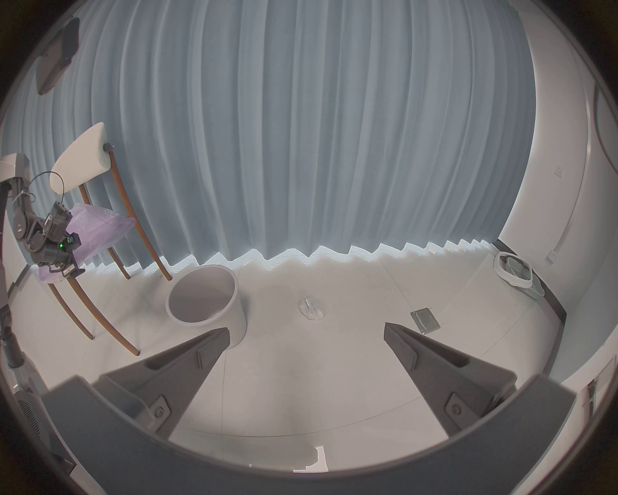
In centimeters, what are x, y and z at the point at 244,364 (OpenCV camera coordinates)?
(-20.5, 37.7, 45.3)

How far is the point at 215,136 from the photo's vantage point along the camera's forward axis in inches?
19.17

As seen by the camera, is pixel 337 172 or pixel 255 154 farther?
pixel 337 172

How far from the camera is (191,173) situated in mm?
574

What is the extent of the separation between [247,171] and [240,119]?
0.21 m

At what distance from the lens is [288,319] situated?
1.974ft

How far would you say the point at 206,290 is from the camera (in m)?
0.53

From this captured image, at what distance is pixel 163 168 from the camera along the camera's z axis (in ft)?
1.80

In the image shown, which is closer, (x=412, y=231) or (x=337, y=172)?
(x=337, y=172)

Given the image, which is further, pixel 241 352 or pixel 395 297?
pixel 395 297

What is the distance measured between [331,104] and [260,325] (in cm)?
86.1

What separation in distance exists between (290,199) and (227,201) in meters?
0.28

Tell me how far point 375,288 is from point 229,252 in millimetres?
718

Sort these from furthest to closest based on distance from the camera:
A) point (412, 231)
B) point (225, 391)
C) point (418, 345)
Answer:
point (412, 231) > point (225, 391) > point (418, 345)

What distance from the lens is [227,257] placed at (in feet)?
2.58

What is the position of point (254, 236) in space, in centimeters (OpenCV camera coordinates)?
(-26.8, -6.1, 81.0)

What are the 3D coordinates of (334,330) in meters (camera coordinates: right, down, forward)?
(0.098, 0.299, 0.568)

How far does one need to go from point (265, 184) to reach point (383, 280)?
68.4 cm

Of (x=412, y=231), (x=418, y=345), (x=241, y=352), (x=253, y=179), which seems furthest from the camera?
(x=412, y=231)

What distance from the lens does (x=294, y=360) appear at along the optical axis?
0.48m

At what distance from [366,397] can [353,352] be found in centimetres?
15.2

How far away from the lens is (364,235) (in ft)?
2.85

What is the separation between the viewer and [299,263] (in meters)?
0.86
